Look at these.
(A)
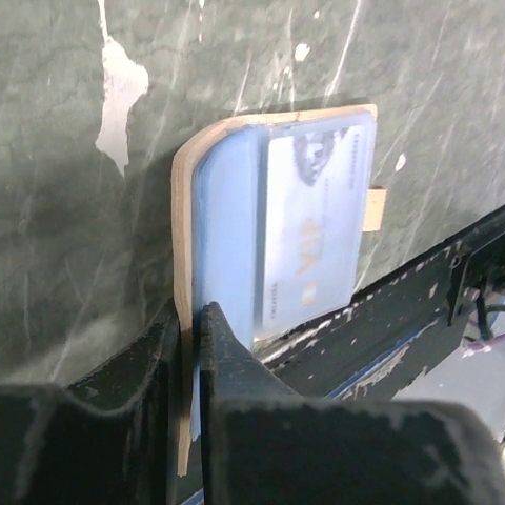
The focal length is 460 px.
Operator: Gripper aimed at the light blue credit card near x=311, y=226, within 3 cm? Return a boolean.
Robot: false
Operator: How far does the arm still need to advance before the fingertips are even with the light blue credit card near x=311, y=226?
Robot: About 5.7 cm, forward only.
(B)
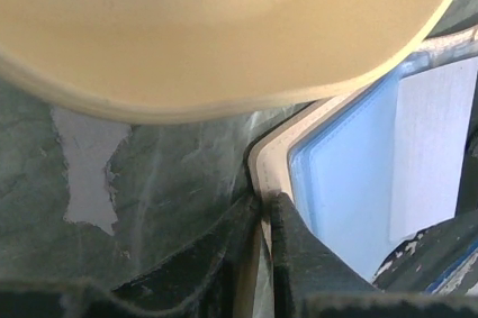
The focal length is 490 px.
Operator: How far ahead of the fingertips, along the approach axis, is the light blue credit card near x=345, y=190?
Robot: The light blue credit card near x=345, y=190 is 1.5 cm ahead.
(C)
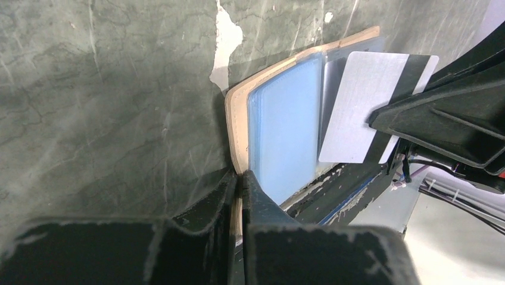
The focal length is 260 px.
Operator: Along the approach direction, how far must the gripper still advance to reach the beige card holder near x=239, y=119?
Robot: The beige card holder near x=239, y=119: 1.2 cm.
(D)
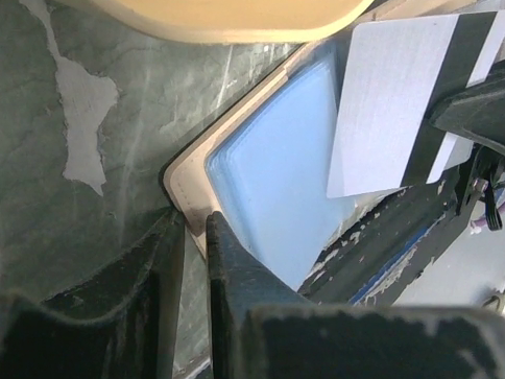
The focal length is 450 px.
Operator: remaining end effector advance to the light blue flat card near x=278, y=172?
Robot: Around 2.3 cm forward.
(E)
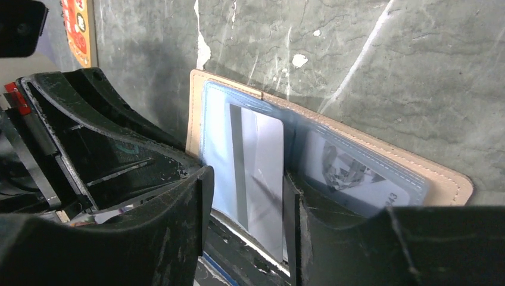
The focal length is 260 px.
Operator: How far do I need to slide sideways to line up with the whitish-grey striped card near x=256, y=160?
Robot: Estimate: 0.5 cm right.
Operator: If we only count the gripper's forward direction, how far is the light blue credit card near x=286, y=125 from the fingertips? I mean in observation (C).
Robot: The light blue credit card near x=286, y=125 is 2.7 cm ahead.
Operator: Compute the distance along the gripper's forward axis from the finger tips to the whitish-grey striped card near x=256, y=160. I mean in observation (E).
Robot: Estimated 0.8 cm.
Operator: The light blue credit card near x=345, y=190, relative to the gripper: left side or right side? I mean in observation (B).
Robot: Going by the photo, right.
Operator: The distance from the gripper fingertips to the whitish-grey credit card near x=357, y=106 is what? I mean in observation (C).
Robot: Roughly 9.1 cm.
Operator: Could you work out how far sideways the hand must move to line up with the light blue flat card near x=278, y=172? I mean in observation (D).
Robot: 3.1 cm right, roughly.
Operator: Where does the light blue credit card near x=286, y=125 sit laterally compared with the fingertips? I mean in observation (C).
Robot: For the light blue credit card near x=286, y=125: 2.7 cm right.
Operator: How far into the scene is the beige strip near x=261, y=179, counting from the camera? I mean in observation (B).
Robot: About 14.5 cm.
